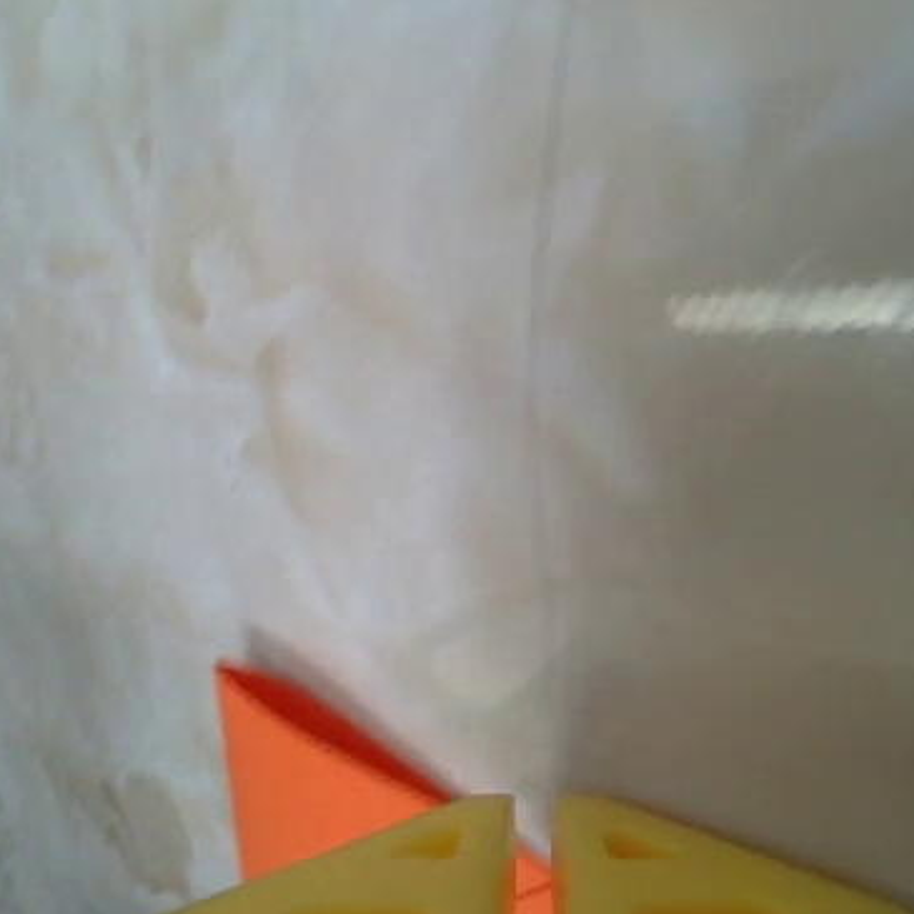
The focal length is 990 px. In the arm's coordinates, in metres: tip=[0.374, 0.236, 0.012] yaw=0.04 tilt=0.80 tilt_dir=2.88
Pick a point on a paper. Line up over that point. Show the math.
Paper: pixel (296, 785)
Going straight down, the gripper lands at: (572, 820)
Error right in the image ≈ -0.045 m
Error up in the image ≈ -0.013 m, after correcting for the viewing angle (in raw pixels, the point is above the landing spot)
Image right, in the arm's axes = (cos(yaw), sin(yaw)) = (cos(0.04), sin(0.04)) = (0.999, 0.040)
Image up, in the arm's axes = (-sin(yaw), cos(yaw)) = (-0.040, 0.999)
Move = error right × image right + error up × image up = -0.045 × (0.999, 0.040) + (-0.013) × (-0.040, 0.999) = (-0.044, -0.015) m
Goal = tip + move = (0.374, 0.236) + (-0.044, -0.015) = (0.330, 0.221) m
Length of the move = √((-0.044)² + (-0.015)²) = 0.046 m
Lined up already (within 0.02 m)? 0.046 ≥ 0.02, so no
